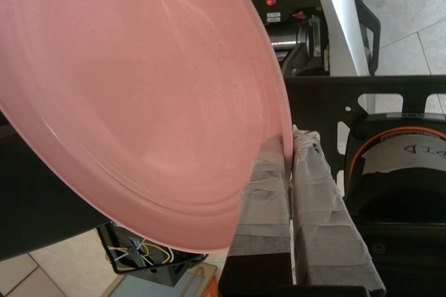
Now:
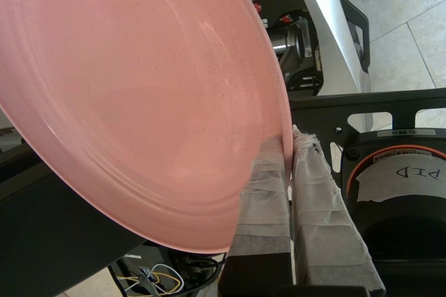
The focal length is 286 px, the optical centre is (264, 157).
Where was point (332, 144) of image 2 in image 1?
[340, 123]
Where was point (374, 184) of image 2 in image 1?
[381, 158]
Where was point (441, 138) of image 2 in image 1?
out of view
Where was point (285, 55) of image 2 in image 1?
[294, 51]
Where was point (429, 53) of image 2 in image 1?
[436, 65]
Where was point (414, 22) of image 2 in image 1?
[424, 33]
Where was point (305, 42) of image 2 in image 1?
[315, 42]
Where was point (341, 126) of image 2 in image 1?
[351, 105]
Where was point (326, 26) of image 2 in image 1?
[338, 27]
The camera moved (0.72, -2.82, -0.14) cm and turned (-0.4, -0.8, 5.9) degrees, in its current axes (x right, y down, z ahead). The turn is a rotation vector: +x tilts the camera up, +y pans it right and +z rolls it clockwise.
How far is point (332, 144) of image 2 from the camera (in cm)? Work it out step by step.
In image 1: (340, 123)
Lens distortion: small
Corrected for the turn = (340, 123) rotated by (0.4, 0.8, -5.9) degrees = (340, 113)
Disparity in y = 113 - 144 = -31 px
Pixels from centre = 113 - 157 = -44 px
Depth = (focal length * move down - pixels from centre * move ahead) / disparity = (286 * (-2.82) - (-44) * (-0.14)) / (-31) = (-806.52 - 6.16) / (-31) = -812.68 / (-31) = 26.2 cm
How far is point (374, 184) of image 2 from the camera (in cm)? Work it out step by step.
In image 1: (381, 158)
Lens distortion: small
Corrected for the turn = (381, 158) rotated by (0.4, 0.8, -5.9) degrees = (385, 144)
Disparity in y = 144 - 184 = -40 px
Pixels from centre = 144 - 157 = -13 px
Depth = (focal length * move down - pixels from centre * move ahead) / disparity = (286 * (-2.82) - (-13) * (-0.14)) / (-40) = (-806.52 - 1.82) / (-40) = -808.34 / (-40) = 20.2 cm
